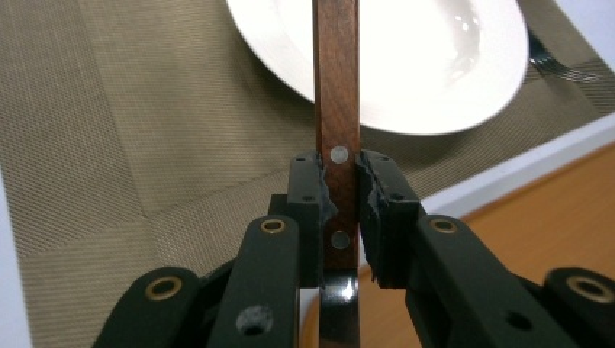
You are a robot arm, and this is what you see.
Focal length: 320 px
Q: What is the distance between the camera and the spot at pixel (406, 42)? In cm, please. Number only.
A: 24
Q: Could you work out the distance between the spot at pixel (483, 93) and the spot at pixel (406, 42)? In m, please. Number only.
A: 0.07
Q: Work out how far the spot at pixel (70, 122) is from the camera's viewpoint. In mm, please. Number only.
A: 175
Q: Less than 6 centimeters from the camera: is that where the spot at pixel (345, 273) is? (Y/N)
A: N
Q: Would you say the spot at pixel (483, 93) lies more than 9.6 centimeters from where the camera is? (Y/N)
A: Y
